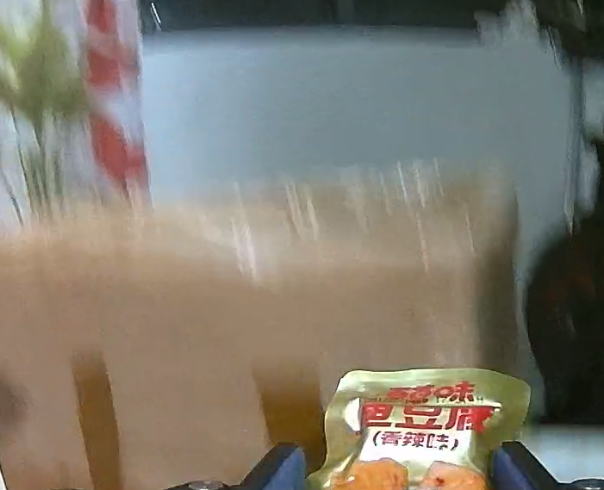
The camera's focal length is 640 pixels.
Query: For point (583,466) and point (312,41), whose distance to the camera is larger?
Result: point (312,41)
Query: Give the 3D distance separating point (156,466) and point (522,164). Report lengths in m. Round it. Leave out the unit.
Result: 1.5
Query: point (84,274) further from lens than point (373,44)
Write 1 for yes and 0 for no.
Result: 0
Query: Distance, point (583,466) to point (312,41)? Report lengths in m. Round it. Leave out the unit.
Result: 1.1
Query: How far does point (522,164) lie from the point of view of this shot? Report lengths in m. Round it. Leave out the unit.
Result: 1.6
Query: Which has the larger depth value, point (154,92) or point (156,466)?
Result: point (154,92)
